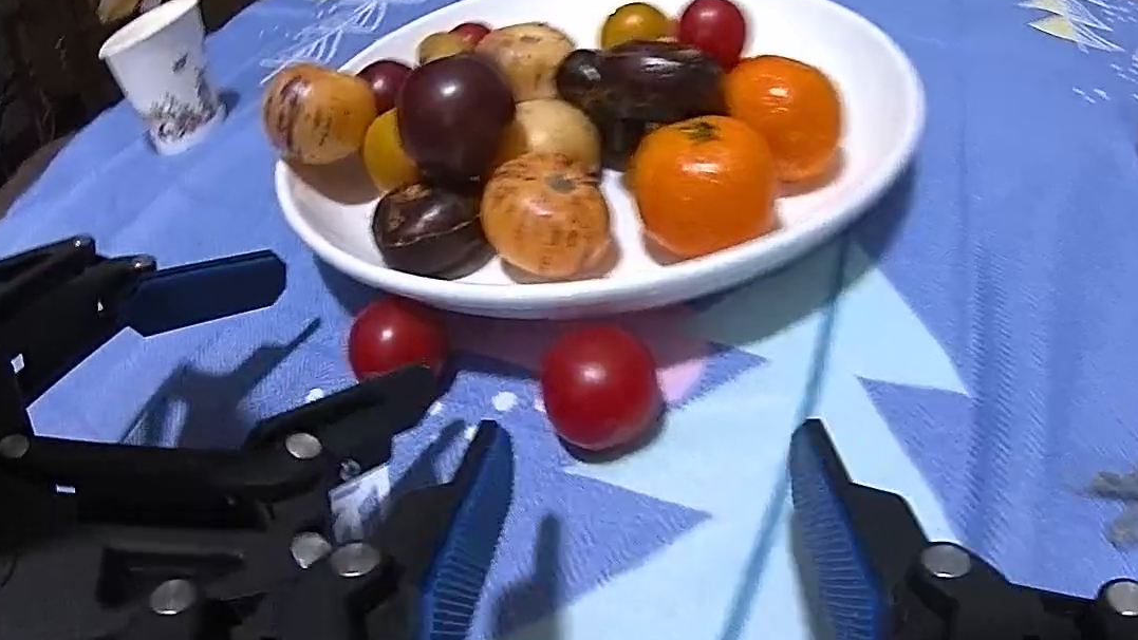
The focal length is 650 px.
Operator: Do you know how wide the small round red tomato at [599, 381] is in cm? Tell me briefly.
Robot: About 2.8 centimetres.
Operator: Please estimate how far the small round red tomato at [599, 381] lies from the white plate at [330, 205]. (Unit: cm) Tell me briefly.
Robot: 13.9 centimetres or so.
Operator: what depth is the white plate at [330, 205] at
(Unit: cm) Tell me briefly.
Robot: It's roughly 22.2 centimetres from the lens.
